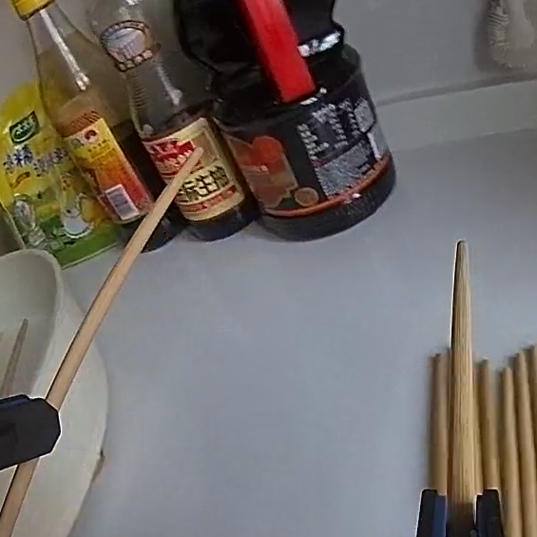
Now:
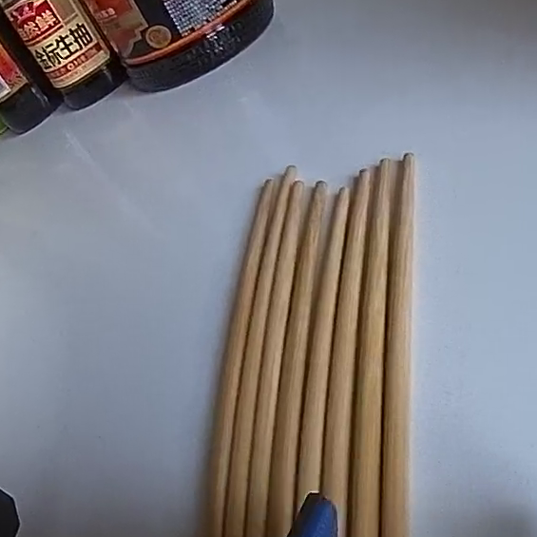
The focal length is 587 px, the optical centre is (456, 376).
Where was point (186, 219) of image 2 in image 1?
[365, 376]
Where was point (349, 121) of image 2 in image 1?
[494, 303]
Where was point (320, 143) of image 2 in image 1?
[474, 322]
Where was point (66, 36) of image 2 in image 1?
[205, 176]
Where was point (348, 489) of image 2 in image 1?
out of view
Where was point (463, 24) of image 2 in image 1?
out of view
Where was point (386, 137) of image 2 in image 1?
[528, 321]
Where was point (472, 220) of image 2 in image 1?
out of view
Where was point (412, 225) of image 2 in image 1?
out of view
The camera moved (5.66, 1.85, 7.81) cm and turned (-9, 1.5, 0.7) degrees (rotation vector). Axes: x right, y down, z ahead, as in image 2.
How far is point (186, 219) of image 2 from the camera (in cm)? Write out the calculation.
Match in image 1: (365, 376)
Lens distortion: too large to triangulate
Estimated depth ≈ 21.7 cm
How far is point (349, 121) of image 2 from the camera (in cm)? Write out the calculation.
Match in image 1: (494, 303)
Lens distortion: too large to triangulate
Estimated depth ≈ 22.6 cm
